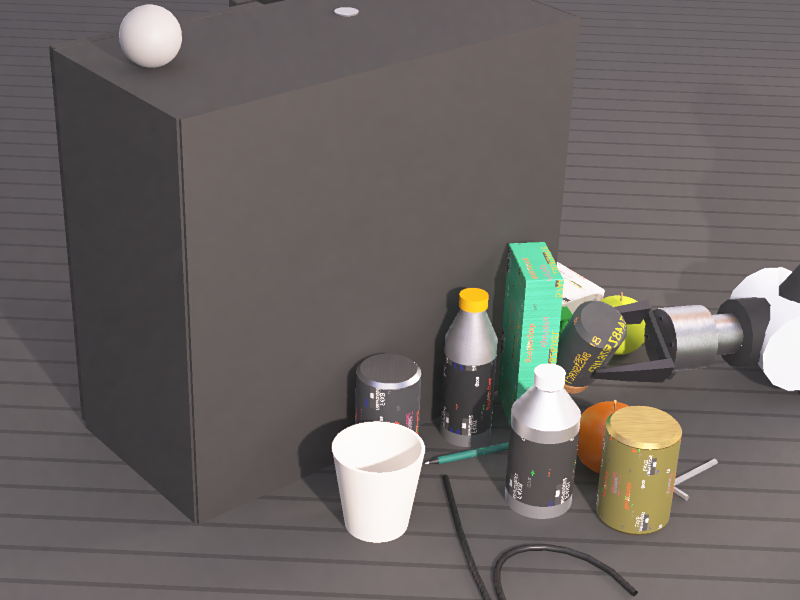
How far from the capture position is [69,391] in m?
1.66

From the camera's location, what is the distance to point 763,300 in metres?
1.66

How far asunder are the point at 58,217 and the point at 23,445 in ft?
1.83

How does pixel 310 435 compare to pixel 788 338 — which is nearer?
pixel 310 435

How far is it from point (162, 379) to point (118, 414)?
0.419 ft

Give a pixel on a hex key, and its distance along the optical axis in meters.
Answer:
[690, 475], 1.546 meters

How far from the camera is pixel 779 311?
1640 mm

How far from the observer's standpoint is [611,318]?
5.132ft

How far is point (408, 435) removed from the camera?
4.759ft

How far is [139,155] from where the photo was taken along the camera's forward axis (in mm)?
1319

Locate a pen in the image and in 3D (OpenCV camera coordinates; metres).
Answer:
(469, 454), at (0.074, 0.164, 1.564)

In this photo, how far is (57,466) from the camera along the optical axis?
1533mm

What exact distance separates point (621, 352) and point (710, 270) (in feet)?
0.94

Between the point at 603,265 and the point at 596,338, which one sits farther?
the point at 603,265

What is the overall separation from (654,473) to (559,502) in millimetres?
108

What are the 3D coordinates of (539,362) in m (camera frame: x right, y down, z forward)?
(0.148, 0.066, 1.564)

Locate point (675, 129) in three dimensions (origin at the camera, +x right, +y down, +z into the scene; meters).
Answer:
(0.449, -0.278, 2.401)

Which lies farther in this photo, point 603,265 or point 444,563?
point 603,265

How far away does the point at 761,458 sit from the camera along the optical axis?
1585 millimetres
